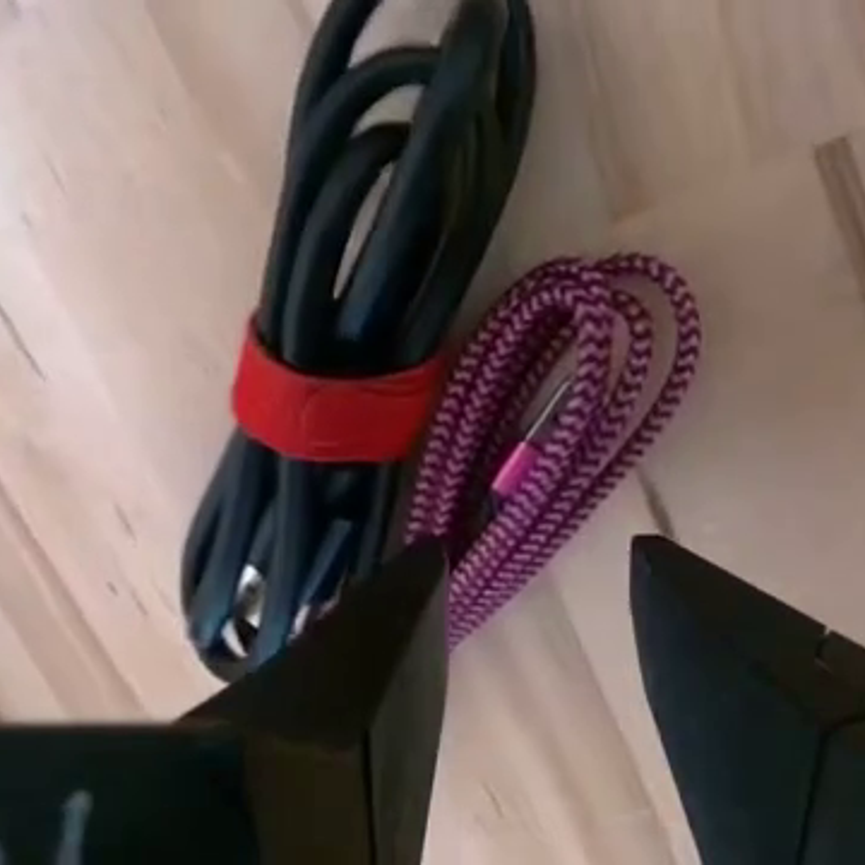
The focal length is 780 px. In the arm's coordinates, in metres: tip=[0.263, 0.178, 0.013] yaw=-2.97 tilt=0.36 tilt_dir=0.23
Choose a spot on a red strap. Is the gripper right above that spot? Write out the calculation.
Red strap: pixel (330, 395)
Going straight down, the gripper lands at: (570, 534)
Offset right in the image ≈ -0.031 m
Offset up in the image ≈ 0.025 m
Image right, in the arm's axes = (cos(yaw), sin(yaw)) = (cos(-2.97), sin(-2.97)) = (-0.985, -0.171)
Image up, in the arm's axes = (-sin(yaw), cos(yaw)) = (0.171, -0.985)
Move = offset right · image right + offset up · image up = -0.031 · (-0.985, -0.171) + 0.025 · (0.171, -0.985) = (0.035, -0.019) m
Target = tip + move = (0.263, 0.178) + (0.035, -0.019) = (0.298, 0.159) m
Length of the move = √(0.035² + (-0.019)²) = 0.040 m
Lined up (within 0.02 m)? 0.040 ≥ 0.02, so no
